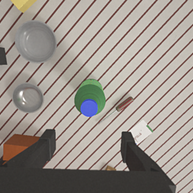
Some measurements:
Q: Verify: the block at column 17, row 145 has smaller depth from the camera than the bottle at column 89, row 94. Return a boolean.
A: false
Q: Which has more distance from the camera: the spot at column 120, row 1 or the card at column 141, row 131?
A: the card at column 141, row 131
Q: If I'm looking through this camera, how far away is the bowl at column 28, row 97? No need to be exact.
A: 46 centimeters
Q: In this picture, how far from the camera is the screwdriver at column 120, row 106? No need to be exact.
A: 45 centimeters
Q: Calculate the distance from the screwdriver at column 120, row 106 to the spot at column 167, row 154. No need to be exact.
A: 23 centimeters
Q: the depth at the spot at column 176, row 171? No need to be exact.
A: 52 centimeters
